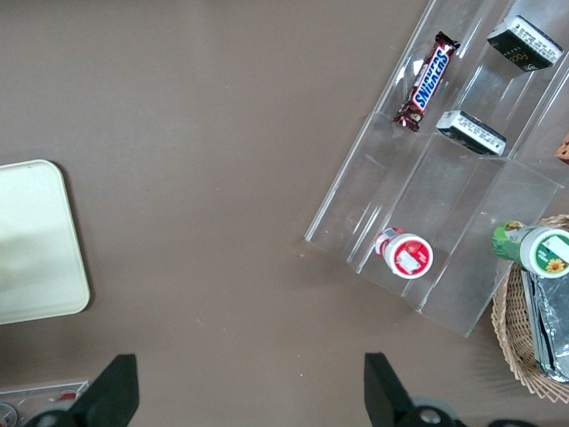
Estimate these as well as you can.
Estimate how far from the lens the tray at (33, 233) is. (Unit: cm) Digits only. 62.1
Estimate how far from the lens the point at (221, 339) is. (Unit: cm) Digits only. 64.6
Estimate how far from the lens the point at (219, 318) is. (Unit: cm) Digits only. 64.1
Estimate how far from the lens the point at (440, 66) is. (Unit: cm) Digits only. 52.1
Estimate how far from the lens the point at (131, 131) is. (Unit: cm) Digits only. 60.4
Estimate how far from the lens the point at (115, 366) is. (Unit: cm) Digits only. 12.6
